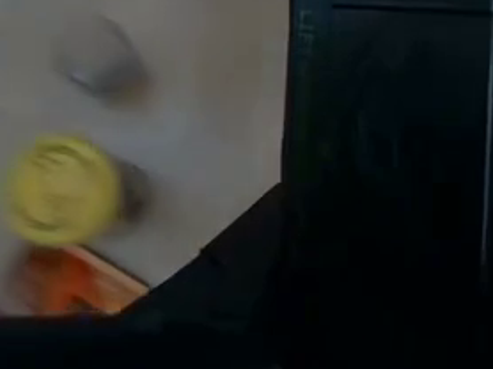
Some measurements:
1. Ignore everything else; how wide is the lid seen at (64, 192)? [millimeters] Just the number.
47
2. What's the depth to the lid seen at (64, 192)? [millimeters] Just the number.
249
